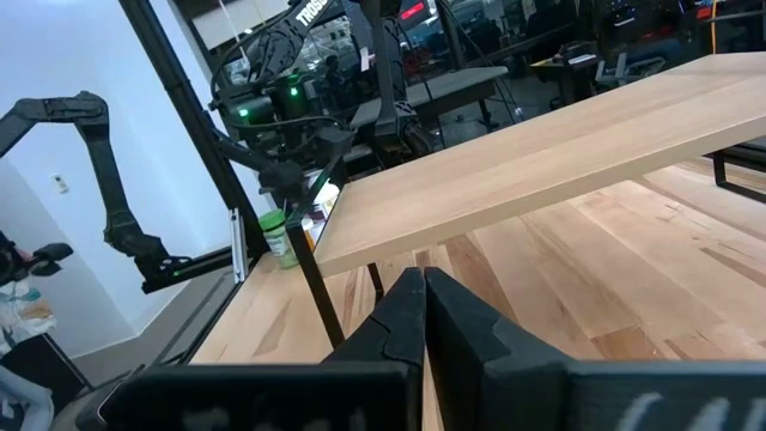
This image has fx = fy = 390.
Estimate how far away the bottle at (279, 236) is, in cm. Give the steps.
Real span ≈ 10.1 cm
Edge pixels: (269, 212), (291, 266)
Span in the image = √((291 - 269)² + (266 - 212)²) = 58 px
Distance = focal length × real span / span in the image = 390 × 10.1 / 58 = 67.9 cm
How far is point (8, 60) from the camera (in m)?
2.396
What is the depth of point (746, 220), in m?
0.364
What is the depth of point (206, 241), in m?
3.429
